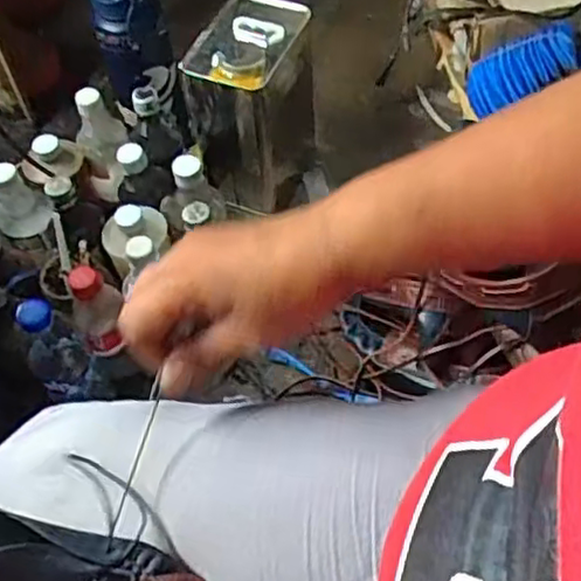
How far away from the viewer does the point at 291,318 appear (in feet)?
1.22

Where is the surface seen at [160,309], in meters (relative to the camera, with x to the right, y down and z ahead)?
(-0.063, 0.009, 0.370)

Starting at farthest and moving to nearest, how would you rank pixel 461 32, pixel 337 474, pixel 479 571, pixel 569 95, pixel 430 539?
pixel 461 32, pixel 337 474, pixel 569 95, pixel 430 539, pixel 479 571

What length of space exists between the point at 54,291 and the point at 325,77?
0.56 meters

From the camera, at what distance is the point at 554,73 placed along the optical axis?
764mm

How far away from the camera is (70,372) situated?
789mm

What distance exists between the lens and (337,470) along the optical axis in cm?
36.7

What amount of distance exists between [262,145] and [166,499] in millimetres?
693

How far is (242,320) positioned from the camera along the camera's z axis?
1.208ft

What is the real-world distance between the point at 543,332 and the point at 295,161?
49.9 cm

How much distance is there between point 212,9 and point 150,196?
82.9cm

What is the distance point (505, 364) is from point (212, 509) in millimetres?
439

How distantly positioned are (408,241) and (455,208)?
0.089 ft

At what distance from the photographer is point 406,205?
1.160 ft

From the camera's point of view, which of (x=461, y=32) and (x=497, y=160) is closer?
(x=497, y=160)

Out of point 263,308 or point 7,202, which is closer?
point 263,308

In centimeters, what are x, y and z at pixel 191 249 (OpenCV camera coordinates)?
(-5.0, -2.1, 37.8)

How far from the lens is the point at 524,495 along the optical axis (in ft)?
0.75

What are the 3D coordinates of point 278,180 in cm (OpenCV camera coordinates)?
(-1.6, -15.3, 104.2)

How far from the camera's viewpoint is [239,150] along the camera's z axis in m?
1.00

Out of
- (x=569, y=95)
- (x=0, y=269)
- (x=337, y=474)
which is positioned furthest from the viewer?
(x=0, y=269)

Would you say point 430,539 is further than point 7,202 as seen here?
No

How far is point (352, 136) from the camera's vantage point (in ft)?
3.46
